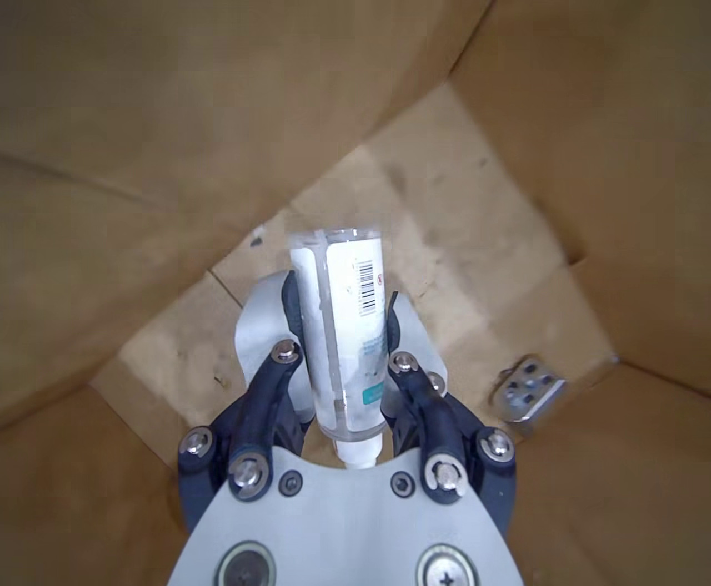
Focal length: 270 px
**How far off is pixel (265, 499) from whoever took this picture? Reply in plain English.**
The scene depth at pixel (265, 499) is 5.5 cm.

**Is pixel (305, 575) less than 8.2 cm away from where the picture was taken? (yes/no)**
yes

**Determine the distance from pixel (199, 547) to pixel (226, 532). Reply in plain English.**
The segment joining pixel (199, 547) and pixel (226, 532) has a length of 0.6 cm.

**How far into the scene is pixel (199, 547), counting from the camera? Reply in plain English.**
In camera coordinates, pixel (199, 547) has a depth of 4.8 cm.

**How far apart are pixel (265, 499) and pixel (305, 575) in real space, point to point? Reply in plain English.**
The distance from pixel (265, 499) to pixel (305, 575) is 1.6 cm.

